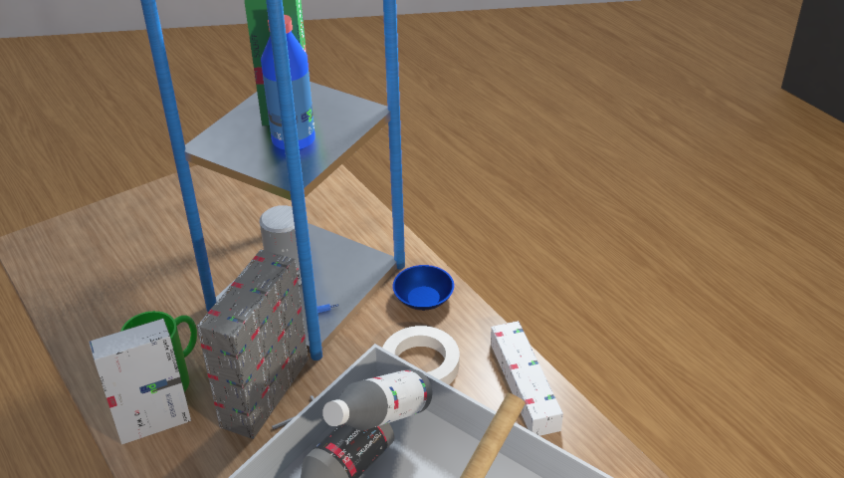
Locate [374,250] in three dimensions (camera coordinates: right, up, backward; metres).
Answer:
(-0.079, -0.019, -1.668)

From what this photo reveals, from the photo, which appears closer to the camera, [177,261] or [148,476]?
[148,476]

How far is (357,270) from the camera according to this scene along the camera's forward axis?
163.0cm

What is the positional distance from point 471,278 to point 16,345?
1180mm

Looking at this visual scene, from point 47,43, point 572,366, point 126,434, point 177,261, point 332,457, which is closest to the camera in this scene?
point 332,457

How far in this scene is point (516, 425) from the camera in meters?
1.306

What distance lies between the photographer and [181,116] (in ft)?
10.919

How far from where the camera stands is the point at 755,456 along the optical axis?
223.8 centimetres

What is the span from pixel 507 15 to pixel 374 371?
8.634 ft

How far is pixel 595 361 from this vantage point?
8.077 feet

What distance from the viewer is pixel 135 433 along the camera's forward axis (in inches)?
54.48

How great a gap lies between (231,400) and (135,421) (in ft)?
0.457

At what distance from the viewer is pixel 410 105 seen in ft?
11.019

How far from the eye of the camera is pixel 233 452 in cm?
137.3

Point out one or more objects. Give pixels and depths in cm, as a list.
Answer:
- box (254, 343): 131.7 cm

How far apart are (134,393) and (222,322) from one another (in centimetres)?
17.4

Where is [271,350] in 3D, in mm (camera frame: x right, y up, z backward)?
(-206, -152, -1371)

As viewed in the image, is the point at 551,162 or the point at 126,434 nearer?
the point at 126,434
